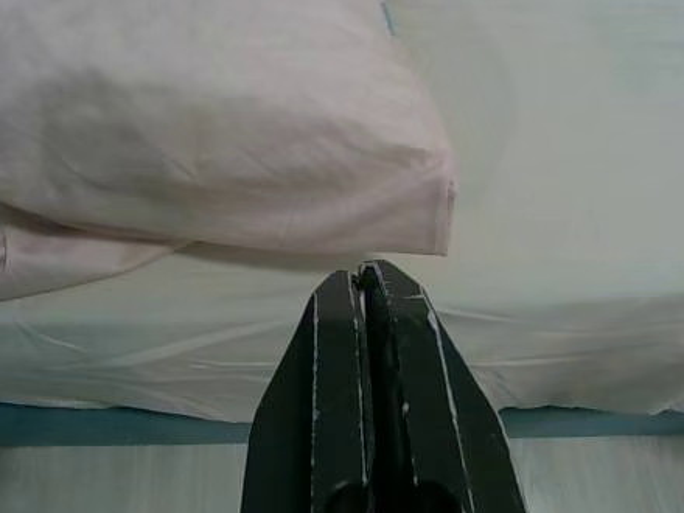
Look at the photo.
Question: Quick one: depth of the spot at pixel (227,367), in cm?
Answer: Somewhere near 43.0 centimetres.

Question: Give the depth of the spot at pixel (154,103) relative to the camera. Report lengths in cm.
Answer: Somewhere near 29.1 centimetres.

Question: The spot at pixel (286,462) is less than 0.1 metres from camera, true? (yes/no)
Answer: Yes.

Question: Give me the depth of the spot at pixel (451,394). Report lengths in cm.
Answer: The camera is 7.5 centimetres from the spot at pixel (451,394).

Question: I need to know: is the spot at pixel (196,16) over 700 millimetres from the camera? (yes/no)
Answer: No.

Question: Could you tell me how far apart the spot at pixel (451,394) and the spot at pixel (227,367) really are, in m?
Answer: It's about 0.371 metres.

